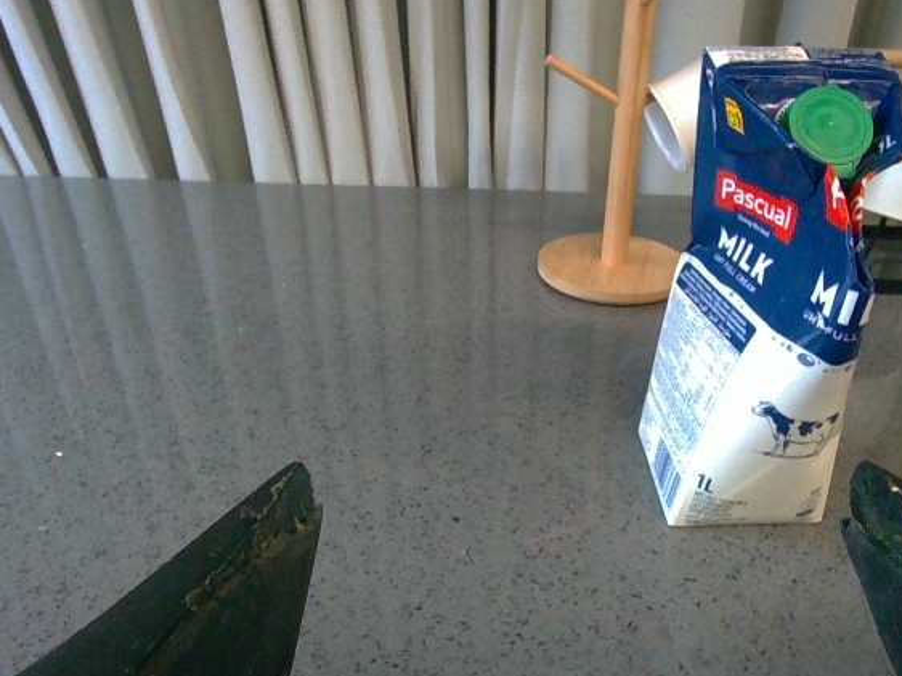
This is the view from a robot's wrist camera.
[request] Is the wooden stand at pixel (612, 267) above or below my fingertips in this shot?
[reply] Above.
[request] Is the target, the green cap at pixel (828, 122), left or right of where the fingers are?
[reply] Right.
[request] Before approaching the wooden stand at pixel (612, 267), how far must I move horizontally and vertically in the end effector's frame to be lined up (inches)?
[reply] 2.9 in to the right, then 5.7 in down.
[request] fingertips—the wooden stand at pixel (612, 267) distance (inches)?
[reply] 17.5 in.
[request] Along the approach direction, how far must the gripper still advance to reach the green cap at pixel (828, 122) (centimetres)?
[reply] 15.3 cm.
